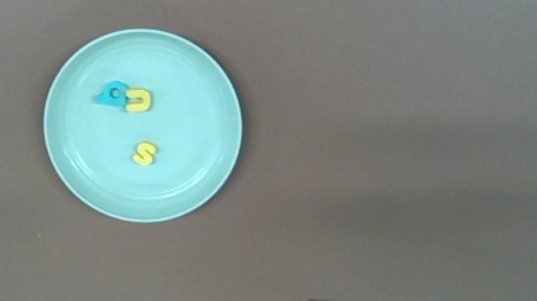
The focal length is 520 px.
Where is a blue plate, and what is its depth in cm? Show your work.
Pixel: (191, 121)
Edges: (45, 125), (241, 125)
Span in pixels = 241 − 45 = 196 px
Physical span ≈ 19.8 cm
Distance from the camera = focal length × physical span / span in pixels = 520 × 19.8 / 196 = 52.5 cm
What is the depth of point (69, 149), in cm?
54.3
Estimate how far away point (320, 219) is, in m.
0.564
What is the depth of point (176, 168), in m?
0.549
